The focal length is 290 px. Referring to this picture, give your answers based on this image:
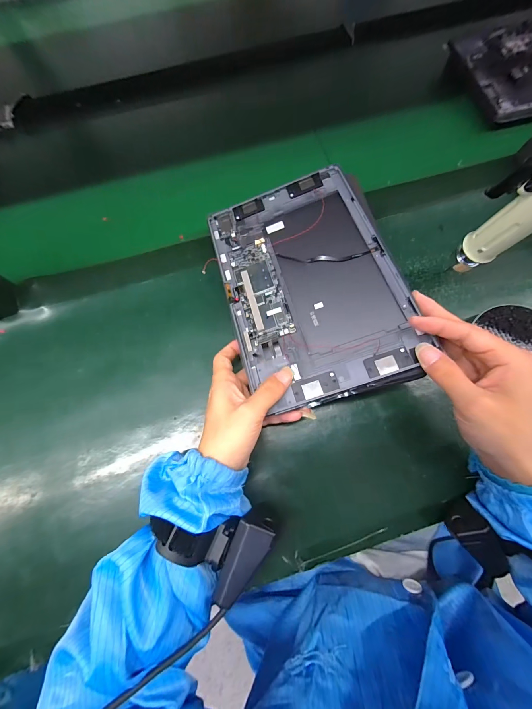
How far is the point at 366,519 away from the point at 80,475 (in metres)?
0.298

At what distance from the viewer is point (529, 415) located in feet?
0.667

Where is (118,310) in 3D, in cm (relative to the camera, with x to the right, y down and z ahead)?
(-18.1, -5.4, 35.3)

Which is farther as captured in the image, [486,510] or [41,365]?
[41,365]

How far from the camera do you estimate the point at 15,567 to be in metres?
0.280

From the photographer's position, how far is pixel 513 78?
0.417 meters

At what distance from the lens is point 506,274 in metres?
0.360

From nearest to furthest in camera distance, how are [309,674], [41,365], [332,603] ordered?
[309,674]
[332,603]
[41,365]

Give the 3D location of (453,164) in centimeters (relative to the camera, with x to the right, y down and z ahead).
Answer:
(26.8, -27.2, 41.2)

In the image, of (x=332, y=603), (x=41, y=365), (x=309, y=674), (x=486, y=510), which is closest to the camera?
(x=309, y=674)

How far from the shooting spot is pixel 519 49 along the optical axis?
16.92 inches

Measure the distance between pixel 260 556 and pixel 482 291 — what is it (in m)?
0.381

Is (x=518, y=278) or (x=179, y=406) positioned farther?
(x=518, y=278)

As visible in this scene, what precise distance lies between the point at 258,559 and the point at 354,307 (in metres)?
0.231

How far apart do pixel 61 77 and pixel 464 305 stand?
0.911m

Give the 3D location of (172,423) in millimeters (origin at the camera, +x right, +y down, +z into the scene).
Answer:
(-103, 76, 316)

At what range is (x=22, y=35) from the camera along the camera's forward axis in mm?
575

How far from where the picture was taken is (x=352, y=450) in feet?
1.005

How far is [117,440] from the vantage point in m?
0.311

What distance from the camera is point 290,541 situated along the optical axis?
11.10 inches

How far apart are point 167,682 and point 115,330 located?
32.2cm

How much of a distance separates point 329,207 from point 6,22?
0.791 metres

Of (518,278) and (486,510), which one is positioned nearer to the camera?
(486,510)
